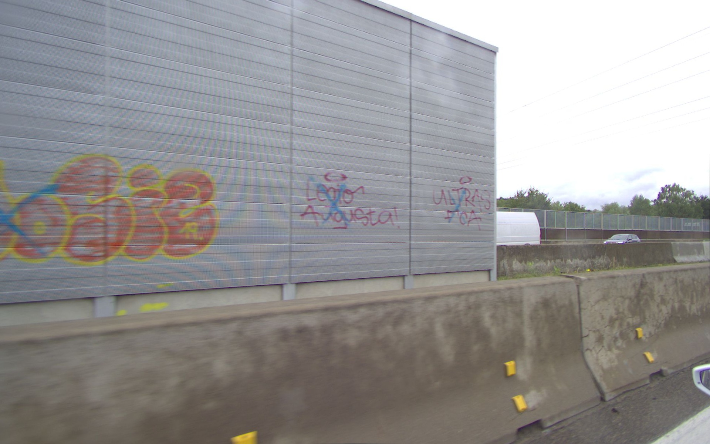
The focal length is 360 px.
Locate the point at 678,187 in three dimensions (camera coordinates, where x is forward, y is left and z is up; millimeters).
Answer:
(79380, -69946, 7833)

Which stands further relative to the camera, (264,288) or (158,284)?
(264,288)

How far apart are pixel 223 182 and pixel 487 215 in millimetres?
4694

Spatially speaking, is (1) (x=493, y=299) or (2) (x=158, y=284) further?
(2) (x=158, y=284)

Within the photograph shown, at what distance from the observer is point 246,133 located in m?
4.48

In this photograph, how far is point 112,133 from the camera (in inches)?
149

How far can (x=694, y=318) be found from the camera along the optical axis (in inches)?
183

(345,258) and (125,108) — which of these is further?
(345,258)

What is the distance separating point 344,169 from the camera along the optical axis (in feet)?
17.0

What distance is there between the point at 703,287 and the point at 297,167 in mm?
5498

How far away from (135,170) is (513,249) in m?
10.7

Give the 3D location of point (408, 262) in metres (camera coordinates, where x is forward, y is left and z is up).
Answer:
(5.82, -0.81, -0.58)

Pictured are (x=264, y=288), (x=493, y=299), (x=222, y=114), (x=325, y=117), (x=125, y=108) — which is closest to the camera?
(x=493, y=299)

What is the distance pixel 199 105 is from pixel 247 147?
68 cm

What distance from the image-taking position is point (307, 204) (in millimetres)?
4948

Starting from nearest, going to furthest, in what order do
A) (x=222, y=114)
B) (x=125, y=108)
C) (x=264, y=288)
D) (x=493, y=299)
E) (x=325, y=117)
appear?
(x=493, y=299) → (x=125, y=108) → (x=222, y=114) → (x=264, y=288) → (x=325, y=117)

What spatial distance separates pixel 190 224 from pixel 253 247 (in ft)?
2.52

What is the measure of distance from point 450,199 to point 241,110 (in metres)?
3.63

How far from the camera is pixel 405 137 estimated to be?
5729 millimetres

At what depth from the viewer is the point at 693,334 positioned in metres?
4.37

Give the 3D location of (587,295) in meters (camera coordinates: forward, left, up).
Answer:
(3.42, -2.15, -0.63)

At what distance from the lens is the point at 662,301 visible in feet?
13.7

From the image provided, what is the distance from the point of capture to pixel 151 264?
13.0ft
